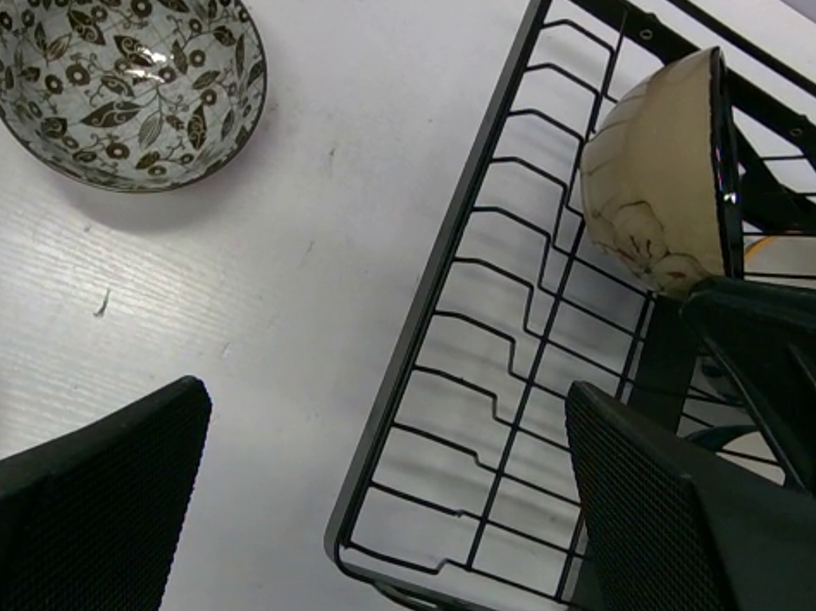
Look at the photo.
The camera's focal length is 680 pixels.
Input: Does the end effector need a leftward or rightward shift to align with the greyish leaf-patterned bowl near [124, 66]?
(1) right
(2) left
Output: 2
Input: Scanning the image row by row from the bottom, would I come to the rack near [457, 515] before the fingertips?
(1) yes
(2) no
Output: 1
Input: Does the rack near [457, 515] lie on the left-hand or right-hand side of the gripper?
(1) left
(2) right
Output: 2
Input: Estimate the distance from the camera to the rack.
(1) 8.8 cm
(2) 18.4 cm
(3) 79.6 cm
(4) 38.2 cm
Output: 4
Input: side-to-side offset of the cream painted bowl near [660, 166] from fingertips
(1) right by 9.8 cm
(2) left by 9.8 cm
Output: 1
